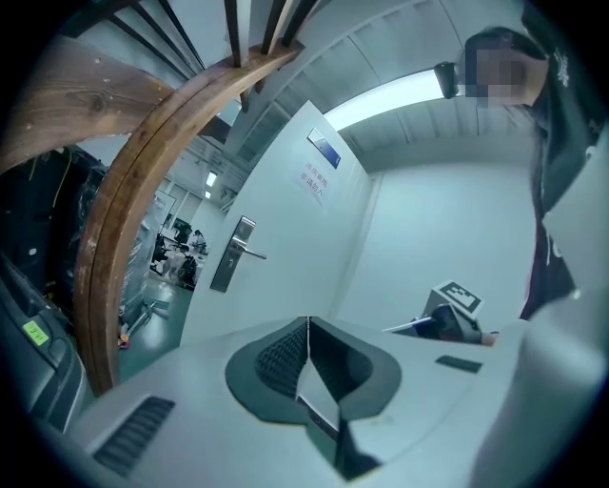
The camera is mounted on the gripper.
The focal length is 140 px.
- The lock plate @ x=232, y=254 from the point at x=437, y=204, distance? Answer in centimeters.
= 133.3
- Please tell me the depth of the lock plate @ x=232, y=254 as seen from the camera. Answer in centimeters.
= 57.9
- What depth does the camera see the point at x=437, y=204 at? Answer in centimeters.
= 81.5
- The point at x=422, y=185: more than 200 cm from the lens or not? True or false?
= False
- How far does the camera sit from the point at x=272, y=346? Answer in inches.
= 2.6
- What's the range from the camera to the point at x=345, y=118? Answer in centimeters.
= 93.7
